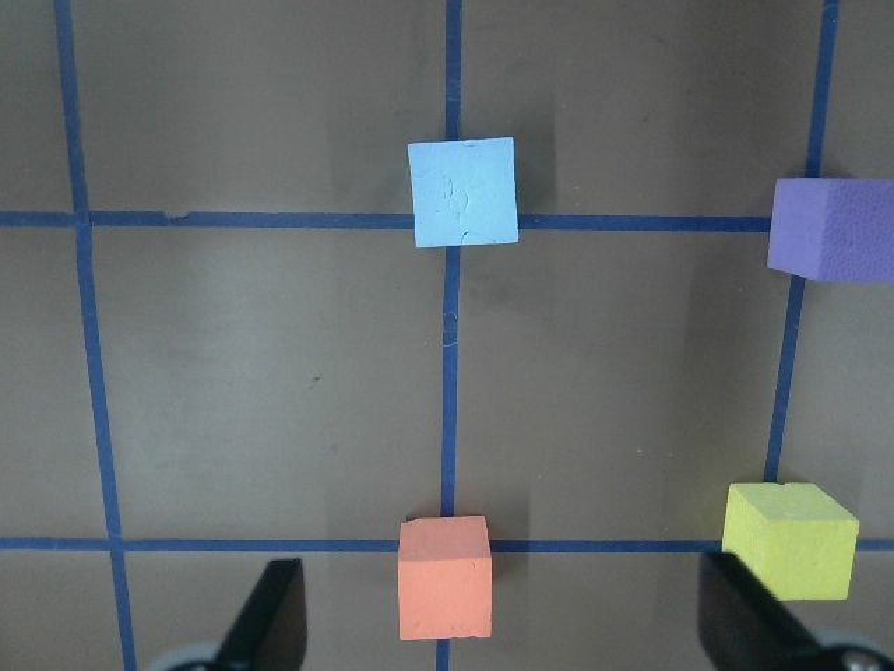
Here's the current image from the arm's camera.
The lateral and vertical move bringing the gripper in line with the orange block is 0.02 m to the left and 0.13 m down.
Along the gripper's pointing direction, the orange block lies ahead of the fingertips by 0.25 m.
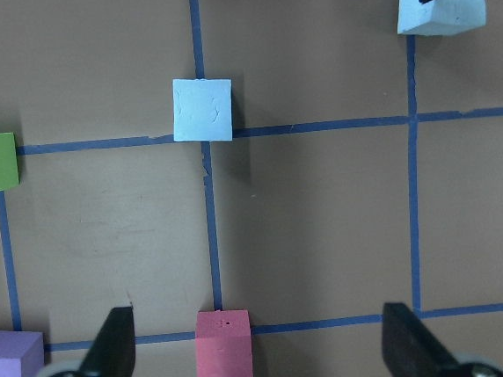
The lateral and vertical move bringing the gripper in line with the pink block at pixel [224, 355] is 0.01 m to the left and 0.17 m down.
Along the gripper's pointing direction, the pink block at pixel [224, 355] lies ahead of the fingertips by 0.26 m.
